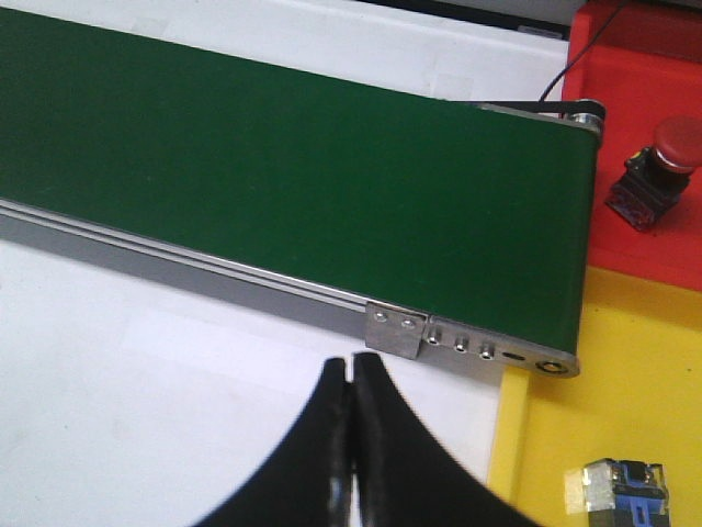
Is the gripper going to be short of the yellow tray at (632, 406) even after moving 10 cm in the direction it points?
Yes.
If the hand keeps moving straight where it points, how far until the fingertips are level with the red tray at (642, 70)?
370 mm.
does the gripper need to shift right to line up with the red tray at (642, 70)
Yes.
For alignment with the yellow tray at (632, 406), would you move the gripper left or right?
Right.
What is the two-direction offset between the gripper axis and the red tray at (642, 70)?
Right by 242 mm / up by 54 mm.
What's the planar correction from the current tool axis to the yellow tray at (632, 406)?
Right by 168 mm / down by 130 mm.
